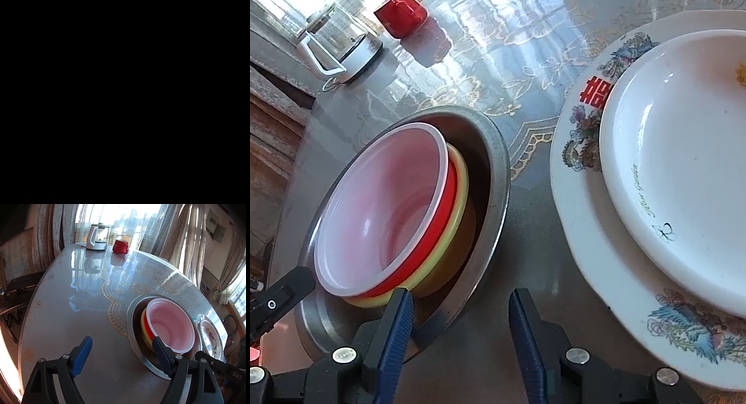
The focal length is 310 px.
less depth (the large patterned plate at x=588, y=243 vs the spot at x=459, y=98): large patterned plate at x=588, y=243
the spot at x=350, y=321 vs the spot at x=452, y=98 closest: spot at x=350, y=321
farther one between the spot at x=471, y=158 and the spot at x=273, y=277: spot at x=273, y=277
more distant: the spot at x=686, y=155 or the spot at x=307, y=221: spot at x=307, y=221
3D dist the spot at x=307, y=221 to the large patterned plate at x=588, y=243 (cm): 37.4
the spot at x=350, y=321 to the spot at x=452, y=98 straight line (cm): 23.0
